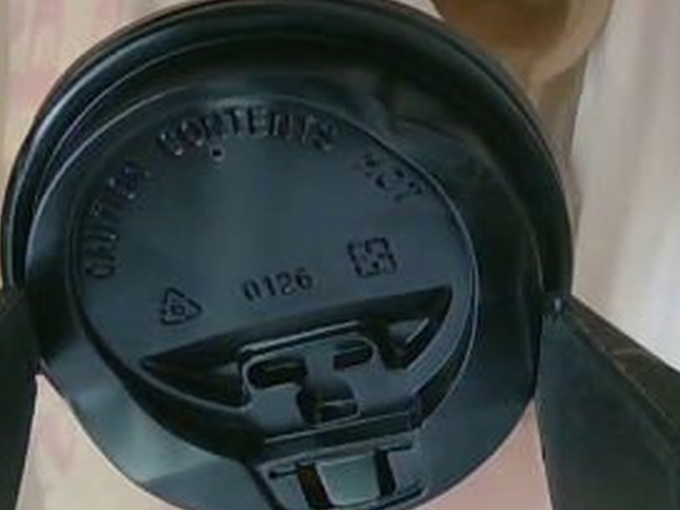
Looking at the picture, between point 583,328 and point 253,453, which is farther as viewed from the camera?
point 253,453

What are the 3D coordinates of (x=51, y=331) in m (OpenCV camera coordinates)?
(-0.043, 0.011, 0.145)

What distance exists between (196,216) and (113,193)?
0.012m

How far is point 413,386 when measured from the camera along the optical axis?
0.147 m

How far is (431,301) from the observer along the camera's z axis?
0.466 ft

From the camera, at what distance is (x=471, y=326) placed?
0.143 metres

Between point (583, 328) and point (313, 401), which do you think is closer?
point (583, 328)

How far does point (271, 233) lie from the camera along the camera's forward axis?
0.139 metres

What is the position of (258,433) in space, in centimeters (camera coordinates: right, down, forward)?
(-1.2, 2.7, 15.0)

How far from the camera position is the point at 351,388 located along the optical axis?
14.7 cm

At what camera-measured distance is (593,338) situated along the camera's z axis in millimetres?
119

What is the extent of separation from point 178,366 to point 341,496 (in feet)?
0.105

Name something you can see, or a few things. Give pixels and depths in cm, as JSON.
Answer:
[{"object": "takeout coffee", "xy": [288, 253], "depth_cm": 14.0}]

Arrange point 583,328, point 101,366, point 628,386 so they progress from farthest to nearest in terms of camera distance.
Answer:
point 101,366
point 583,328
point 628,386

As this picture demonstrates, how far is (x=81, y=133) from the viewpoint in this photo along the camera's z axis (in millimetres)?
135

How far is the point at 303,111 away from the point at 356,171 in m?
0.011

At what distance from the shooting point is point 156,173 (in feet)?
0.446

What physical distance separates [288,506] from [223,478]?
0.011 meters
